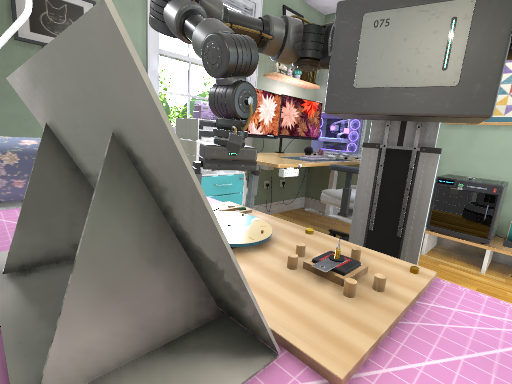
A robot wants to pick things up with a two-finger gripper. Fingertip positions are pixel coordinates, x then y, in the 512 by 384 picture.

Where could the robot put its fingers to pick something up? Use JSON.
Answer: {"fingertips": [[335, 288], [364, 296]]}

